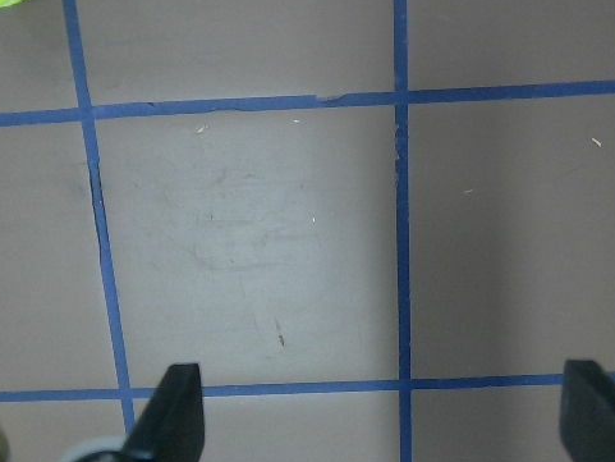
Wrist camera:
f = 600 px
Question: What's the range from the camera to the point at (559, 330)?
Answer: That's 0.483 m.

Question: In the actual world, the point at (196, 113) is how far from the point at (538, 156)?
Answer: roughly 0.262 m

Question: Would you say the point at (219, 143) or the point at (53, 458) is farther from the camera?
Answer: The point at (53, 458) sits farther back.

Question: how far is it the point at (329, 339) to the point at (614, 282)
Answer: It's about 0.236 m.

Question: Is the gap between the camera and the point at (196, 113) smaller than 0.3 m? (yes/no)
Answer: no

